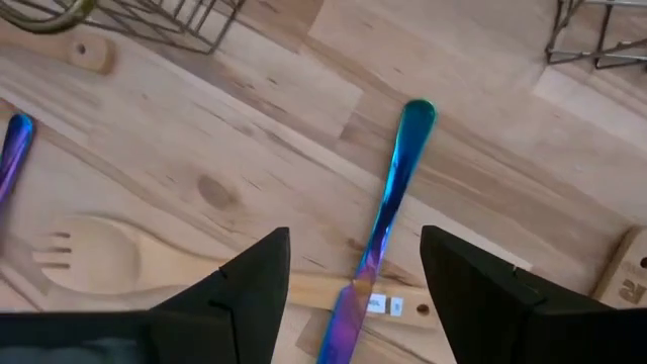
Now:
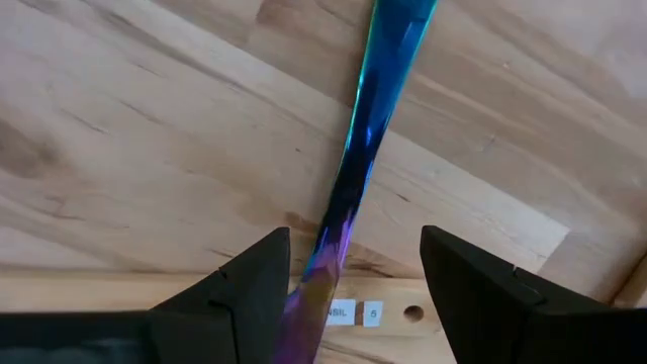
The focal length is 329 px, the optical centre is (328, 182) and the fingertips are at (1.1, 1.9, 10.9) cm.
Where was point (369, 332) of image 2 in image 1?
[395, 320]
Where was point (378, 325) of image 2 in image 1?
[400, 315]
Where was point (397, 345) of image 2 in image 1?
[414, 334]
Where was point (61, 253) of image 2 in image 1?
[226, 251]
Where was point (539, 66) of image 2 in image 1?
[495, 162]
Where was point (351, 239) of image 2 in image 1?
[384, 256]
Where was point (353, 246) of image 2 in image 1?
[386, 262]
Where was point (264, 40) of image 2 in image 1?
[343, 147]
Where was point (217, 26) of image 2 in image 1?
[320, 140]
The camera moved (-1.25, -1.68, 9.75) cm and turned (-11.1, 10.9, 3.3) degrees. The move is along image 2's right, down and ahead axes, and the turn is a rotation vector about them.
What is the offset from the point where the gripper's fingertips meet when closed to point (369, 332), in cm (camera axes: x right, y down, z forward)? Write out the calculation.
Same point in image 1: (395, 320)
Lens distortion: small
Without the rotation = (395, 320) rotated by (11.1, -10.9, -3.3) degrees = (335, 246)
Disparity in y = 246 - 332 = -86 px
Pixels from centre = 246 - 182 = 64 px
Depth = (focal length · move down - pixels from centre · move ahead) / disparity = (329 · (-1.68) - 64 · 9.75) / (-86) = (-552.72 - 624) / (-86) = -1176.72 / (-86) = 13.7 cm
Right of the camera = (x - centre x) · depth / focal length = (369 - 328) · 13.7 / 329 = 1.7 cm
Down from the camera = (y - centre y) · depth / focal length = (332 - 182) · 13.7 / 329 = 6.2 cm
Offset = (right, down, depth) - fingertips = (1.7, 6.2, 13.7) - (1.1, 1.9, 10.9) = (0.6, 4.3, 2.8) cm
Is that point where the fingertips would close? no
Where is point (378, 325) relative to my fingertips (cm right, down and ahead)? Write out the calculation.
Same point in image 1: (400, 315)
Lens distortion: small
Without the rotation = (400, 315) rotated by (11.1, -10.9, -3.3) degrees = (339, 241)
Disparity in y = 241 - 325 = -84 px
Pixels from centre = 241 - 182 = 59 px
Depth = (focal length · move down - pixels from centre · move ahead) / disparity = (329 · (-1.68) - 59 · 9.75) / (-84) = (-552.72 - 575.25) / (-84) = -1127.97 / (-84) = 13.4 cm
Right of the camera = (x - centre x) · depth / focal length = (378 - 328) · 13.4 / 329 = 2.0 cm
Down from the camera = (y - centre y) · depth / focal length = (325 - 182) · 13.4 / 329 = 5.8 cm
Offset = (right, down, depth) - fingertips = (2.0, 5.8, 13.4) - (1.1, 1.9, 10.9) = (0.9, 3.9, 2.5) cm
Is that point where the fingertips would close? no
